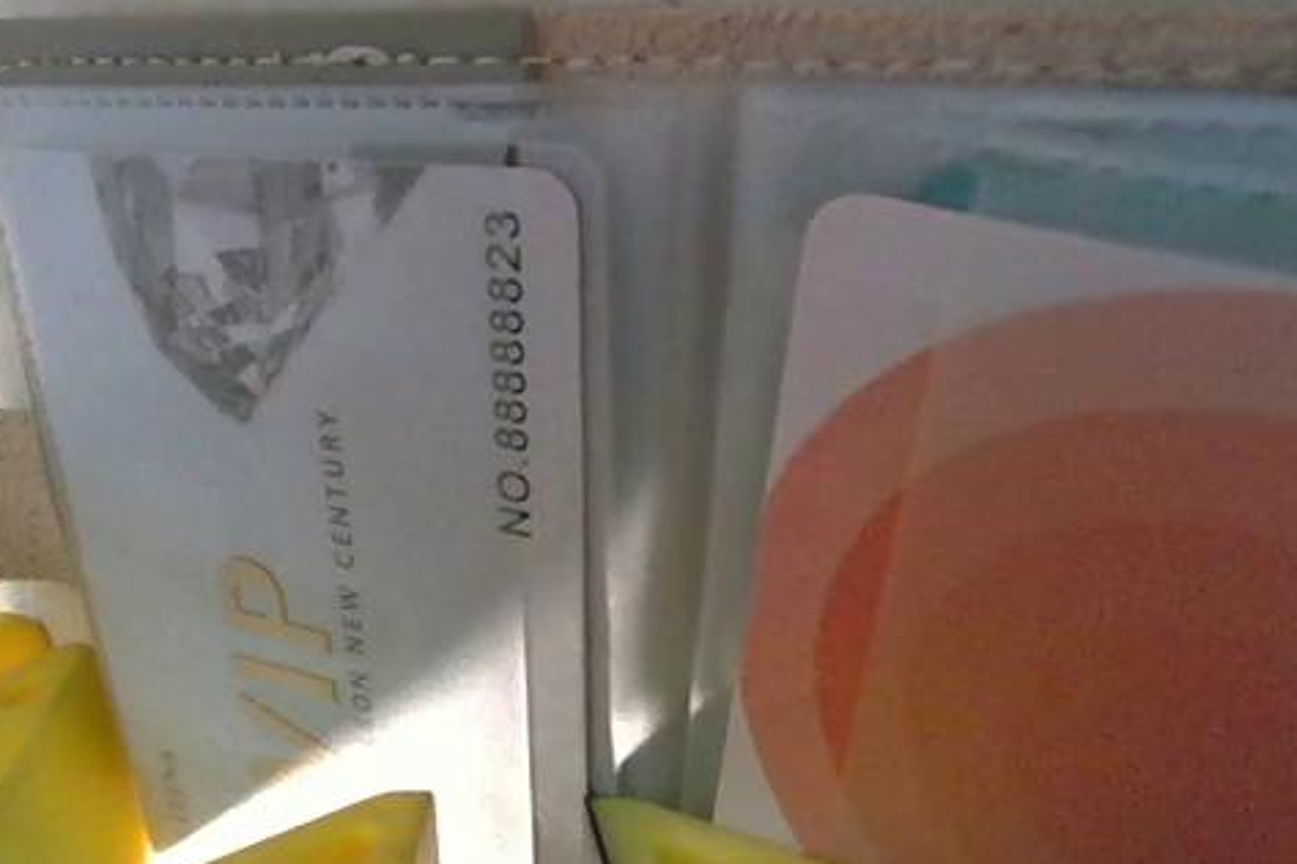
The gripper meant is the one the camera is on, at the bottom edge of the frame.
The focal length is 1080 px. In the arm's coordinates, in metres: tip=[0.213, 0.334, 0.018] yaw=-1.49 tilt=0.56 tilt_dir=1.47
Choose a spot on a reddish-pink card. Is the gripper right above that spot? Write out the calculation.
Reddish-pink card: pixel (1084, 662)
Spot straight below the gripper: (536, 819)
Offset right in the image ~ 0.039 m
Offset up in the image ~ 0.029 m
Image right, in the arm's axes = (cos(yaw), sin(yaw)) = (cos(-1.49), sin(-1.49)) = (0.081, -0.997)
Image up, in the arm's axes = (-sin(yaw), cos(yaw)) = (0.997, 0.081)
Move = offset right * image right + offset up * image up = 0.039 * (0.081, -0.997) + 0.029 * (0.997, 0.081) = (0.032, -0.037) m
Goal = tip + move = (0.213, 0.334) + (0.032, -0.037) = (0.245, 0.297) m
Distance to move = sqrt(0.032**2 + (-0.037)**2) = 0.049 m
Lined up (within 0.02 m)? 0.049 >= 0.02, so no
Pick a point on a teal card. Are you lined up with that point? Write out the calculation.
Teal card: pixel (1169, 190)
Spot straight below the gripper: (536, 819)
Offset right in the image ~ 0.039 m
Offset up in the image ~ 0.057 m
Image right, in the arm's axes = (cos(yaw), sin(yaw)) = (cos(-1.49), sin(-1.49)) = (0.081, -0.997)
Image up, in the arm's axes = (-sin(yaw), cos(yaw)) = (0.997, 0.081)
Move = offset right * image right + offset up * image up = 0.039 * (0.081, -0.997) + 0.057 * (0.997, 0.081) = (0.060, -0.034) m
Goal = tip + move = (0.213, 0.334) + (0.060, -0.034) = (0.273, 0.300) m
Distance to move = sqrt(0.060**2 + (-0.034)**2) = 0.069 m
Lined up (within 0.02 m)? 0.069 >= 0.02, so no
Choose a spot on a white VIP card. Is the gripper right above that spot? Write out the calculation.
White VIP card: pixel (316, 495)
Spot straight below the gripper: (536, 819)
Offset right in the image ~ -0.020 m
Offset up in the image ~ 0.029 m
Image right, in the arm's axes = (cos(yaw), sin(yaw)) = (cos(-1.49), sin(-1.49)) = (0.081, -0.997)
Image up, in the arm's axes = (-sin(yaw), cos(yaw)) = (0.997, 0.081)
Move = offset right * image right + offset up * image up = -0.020 * (0.081, -0.997) + 0.029 * (0.997, 0.081) = (0.027, 0.022) m
Goal = tip + move = (0.213, 0.334) + (0.027, 0.022) = (0.240, 0.356) m
Distance to move = sqrt(0.027**2 + 0.022**2) = 0.035 m
Lined up (within 0.02 m)? 0.035 >= 0.02, so no
